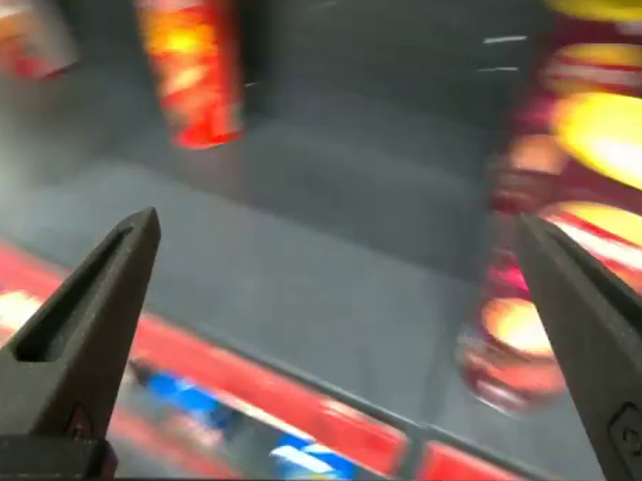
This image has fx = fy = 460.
the shelf @ (322, 267) depth from viewpoint - 39 centimeters
which nearer the red chip can @ (189, 65) or point (484, 463) - Point (484, 463)
depth at point (217, 55) - 45 centimeters
depth of point (546, 108) - 38 centimeters
further back: point (581, 376) or point (334, 406) - Point (334, 406)
